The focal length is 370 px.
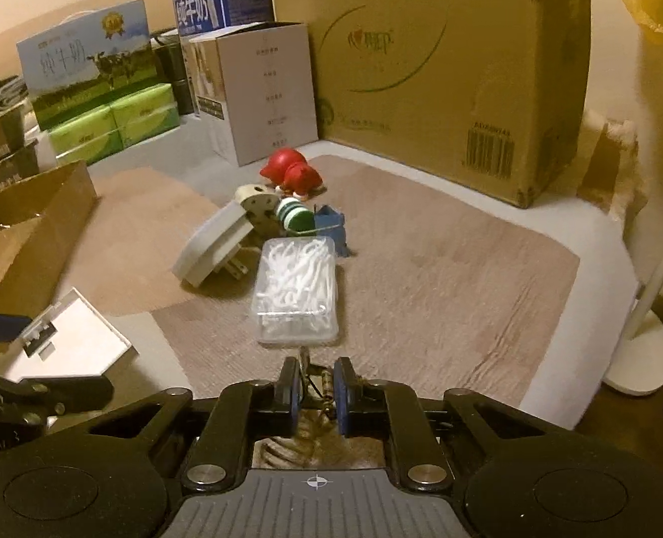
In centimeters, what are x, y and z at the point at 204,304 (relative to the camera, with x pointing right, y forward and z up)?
(-10.2, 28.9, -2.8)

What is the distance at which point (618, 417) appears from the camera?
61.4 cm

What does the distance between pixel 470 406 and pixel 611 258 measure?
35.4cm

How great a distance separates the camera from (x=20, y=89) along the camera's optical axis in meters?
0.873

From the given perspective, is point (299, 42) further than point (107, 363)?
Yes

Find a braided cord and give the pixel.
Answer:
[282, 451]

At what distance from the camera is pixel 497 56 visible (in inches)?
11.51

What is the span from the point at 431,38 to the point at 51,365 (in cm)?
43.2

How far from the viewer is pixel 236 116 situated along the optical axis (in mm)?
452

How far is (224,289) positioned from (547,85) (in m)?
0.364

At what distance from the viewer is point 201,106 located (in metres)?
0.515

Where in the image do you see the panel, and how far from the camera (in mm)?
(76, 340), 182 mm

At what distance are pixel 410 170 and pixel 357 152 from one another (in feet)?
0.292

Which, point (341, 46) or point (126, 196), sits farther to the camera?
point (126, 196)

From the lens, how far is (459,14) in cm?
29.3

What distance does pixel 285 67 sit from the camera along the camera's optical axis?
452 millimetres

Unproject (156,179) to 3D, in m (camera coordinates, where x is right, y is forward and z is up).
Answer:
(-0.251, 0.493, 0.131)

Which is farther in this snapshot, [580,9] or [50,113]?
[50,113]

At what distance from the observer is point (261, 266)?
10.96 inches
